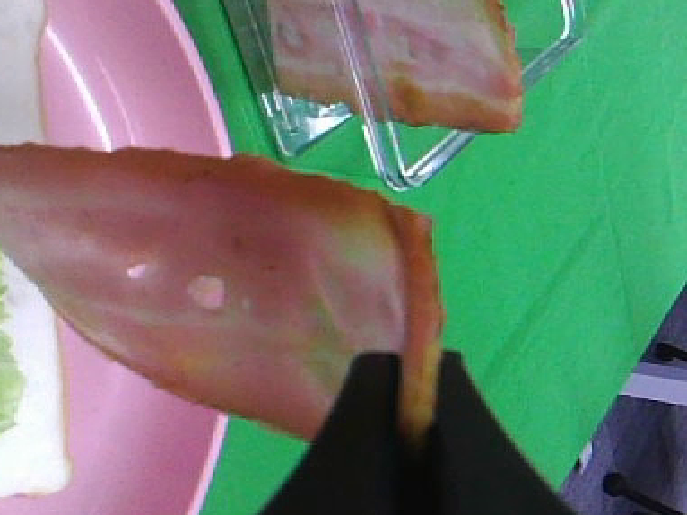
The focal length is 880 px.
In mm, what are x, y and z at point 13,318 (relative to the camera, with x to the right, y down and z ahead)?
(-65, 12, 182)

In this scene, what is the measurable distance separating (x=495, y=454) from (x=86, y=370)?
14.8 centimetres

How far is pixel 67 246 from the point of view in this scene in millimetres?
147

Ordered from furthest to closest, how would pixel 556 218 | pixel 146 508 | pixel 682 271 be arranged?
pixel 682 271 > pixel 556 218 > pixel 146 508

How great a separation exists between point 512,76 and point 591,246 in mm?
284

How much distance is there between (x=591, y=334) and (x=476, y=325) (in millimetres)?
121

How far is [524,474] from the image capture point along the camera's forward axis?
0.087m

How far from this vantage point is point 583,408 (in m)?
0.465

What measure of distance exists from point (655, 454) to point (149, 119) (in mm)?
2828

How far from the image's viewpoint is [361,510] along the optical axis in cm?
8.2

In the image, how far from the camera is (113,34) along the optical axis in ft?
0.646

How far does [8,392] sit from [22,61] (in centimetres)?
6.5

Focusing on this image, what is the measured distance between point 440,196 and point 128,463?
169mm

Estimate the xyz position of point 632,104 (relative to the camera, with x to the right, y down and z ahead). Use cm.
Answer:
(16.5, -8.7, 49.3)

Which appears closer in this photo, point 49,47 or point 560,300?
point 49,47

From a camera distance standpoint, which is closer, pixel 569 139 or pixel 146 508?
pixel 146 508

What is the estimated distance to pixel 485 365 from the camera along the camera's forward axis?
382 millimetres

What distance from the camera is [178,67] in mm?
202

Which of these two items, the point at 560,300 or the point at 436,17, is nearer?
the point at 436,17

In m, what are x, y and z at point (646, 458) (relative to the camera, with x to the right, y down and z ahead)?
(0.923, 0.609, 2.715)

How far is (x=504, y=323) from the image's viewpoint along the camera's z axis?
393 mm

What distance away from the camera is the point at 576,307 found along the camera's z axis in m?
0.451

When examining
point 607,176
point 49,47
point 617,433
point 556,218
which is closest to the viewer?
point 49,47
